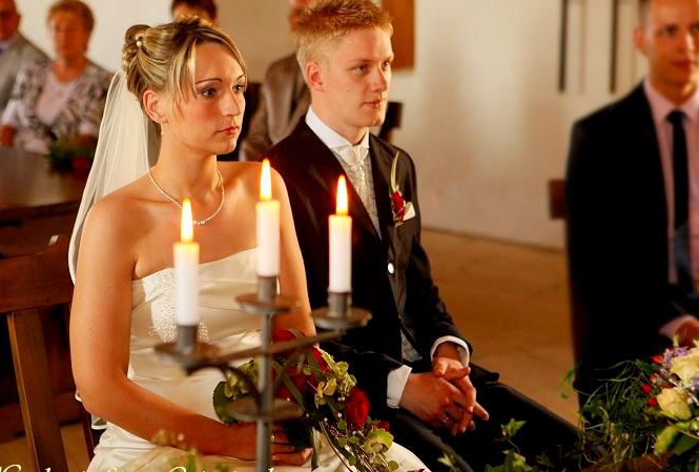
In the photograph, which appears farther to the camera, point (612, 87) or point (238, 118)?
point (612, 87)

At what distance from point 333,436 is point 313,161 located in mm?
930

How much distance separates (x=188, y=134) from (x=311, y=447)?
2.20ft

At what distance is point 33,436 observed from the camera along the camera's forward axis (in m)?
2.36

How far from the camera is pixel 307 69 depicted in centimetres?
291

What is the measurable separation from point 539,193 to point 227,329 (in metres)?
5.75

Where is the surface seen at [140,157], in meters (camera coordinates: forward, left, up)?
(2.69, 0.48, 0.18)

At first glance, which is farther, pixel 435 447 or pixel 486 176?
pixel 486 176

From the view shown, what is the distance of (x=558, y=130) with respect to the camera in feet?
26.0

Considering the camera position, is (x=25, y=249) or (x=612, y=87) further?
(x=612, y=87)

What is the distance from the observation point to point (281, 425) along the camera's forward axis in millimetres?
2191

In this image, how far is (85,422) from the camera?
2.55 m

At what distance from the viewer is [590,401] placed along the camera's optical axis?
88.2 inches

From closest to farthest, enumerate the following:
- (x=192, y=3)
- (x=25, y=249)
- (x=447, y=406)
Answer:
(x=447, y=406), (x=25, y=249), (x=192, y=3)

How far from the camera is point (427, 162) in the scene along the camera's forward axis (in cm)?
893

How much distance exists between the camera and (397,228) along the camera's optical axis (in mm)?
2945

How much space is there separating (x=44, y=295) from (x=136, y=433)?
35 centimetres

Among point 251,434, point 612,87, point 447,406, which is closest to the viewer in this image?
point 251,434

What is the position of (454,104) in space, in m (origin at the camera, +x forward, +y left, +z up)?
(8.61, -0.77, 0.96)

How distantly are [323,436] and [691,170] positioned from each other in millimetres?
2240

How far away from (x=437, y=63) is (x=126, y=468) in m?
6.69

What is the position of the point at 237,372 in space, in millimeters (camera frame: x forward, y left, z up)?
(1521, 146, -177)

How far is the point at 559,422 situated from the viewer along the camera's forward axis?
2.75 m
